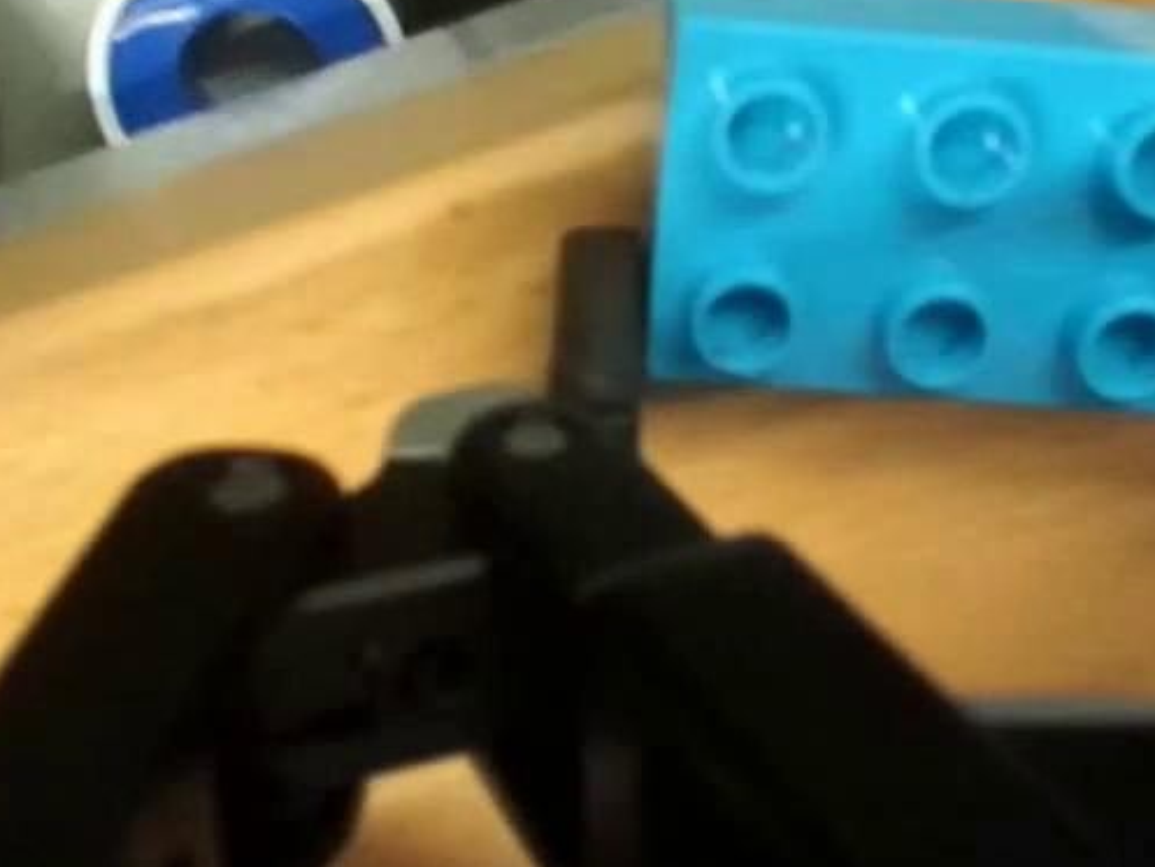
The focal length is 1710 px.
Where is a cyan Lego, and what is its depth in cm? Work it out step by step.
Location: (1051, 208)
Endpoints: (1035, 405), (1062, 4)
Apparent size = √((1062 − 1035)² + (405 − 4)²) = 402 px
Physical size ≈ 3.4 cm
Distance from the camera = focal length × physical size / apparent size = 1710 × 3.4 / 402 = 14.5 cm
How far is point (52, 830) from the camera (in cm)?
8.3
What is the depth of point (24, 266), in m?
0.188
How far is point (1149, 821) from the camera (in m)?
0.088
